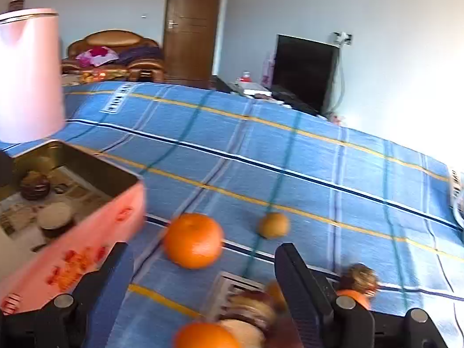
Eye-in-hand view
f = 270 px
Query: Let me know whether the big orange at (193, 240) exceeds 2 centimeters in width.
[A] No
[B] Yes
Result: [B] Yes
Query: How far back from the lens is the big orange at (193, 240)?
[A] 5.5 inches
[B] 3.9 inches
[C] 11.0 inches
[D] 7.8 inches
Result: [D] 7.8 inches
